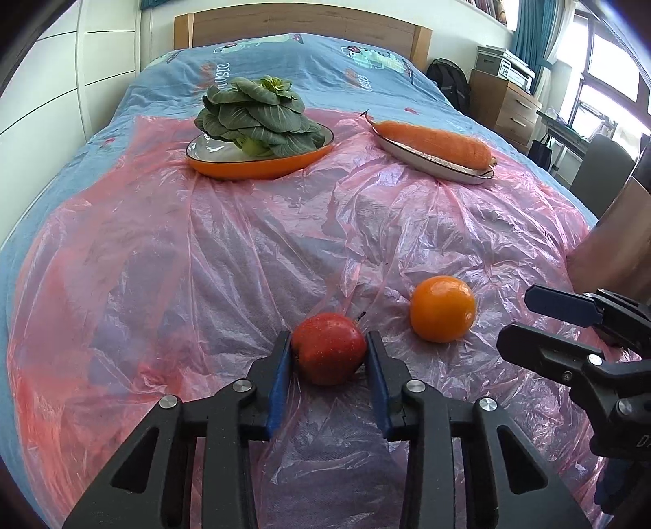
Where along the depth axis is point <352, 231>, counting from the camera?
[1] 16 centimeters [2] 8 centimeters
Answer:
[1]
depth check: point <130, 141> vs point <368, 458>, which is farther
[1] point <130, 141> [2] point <368, 458>
Answer:
[1]
Any idea how far point <216, 321> is from point <352, 231>?
[1] 5 centimeters [2] 10 centimeters
Answer:
[2]
How much distance separates the camera from point <216, 321>?
[1] 8 centimeters [2] 4 centimeters [3] 11 centimeters [4] 6 centimeters
Answer:
[3]
How far off is point <130, 141> from point <508, 311>?
[1] 27 centimeters [2] 48 centimeters
Answer:
[2]
depth from camera for point <135, 169>
[1] 15 centimeters [2] 21 centimeters [3] 10 centimeters
Answer:
[2]
Depth check: is point <508, 311> in front of point <135, 172> from the camera's point of view?
[1] No [2] Yes
Answer:
[2]
